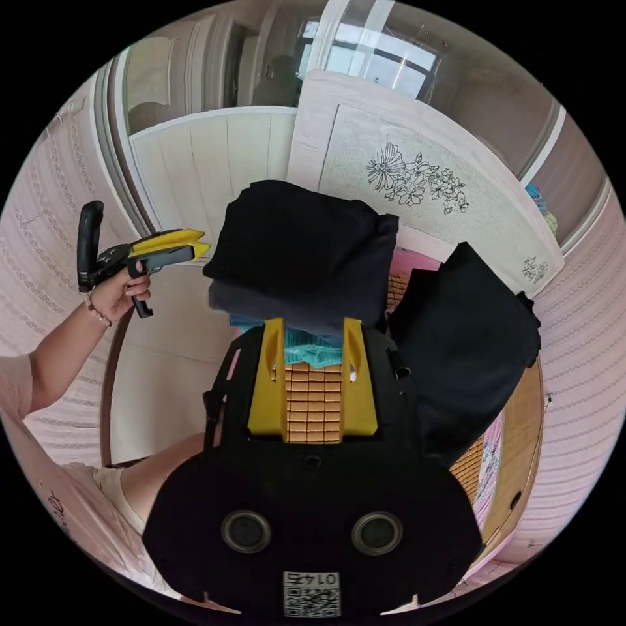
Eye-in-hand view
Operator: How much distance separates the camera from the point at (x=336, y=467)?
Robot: 4 cm
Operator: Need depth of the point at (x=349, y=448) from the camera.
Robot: 5 cm
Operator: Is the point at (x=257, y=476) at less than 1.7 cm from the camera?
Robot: no
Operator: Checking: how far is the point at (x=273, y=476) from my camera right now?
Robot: 4 cm
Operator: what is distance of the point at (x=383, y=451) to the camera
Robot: 5 cm
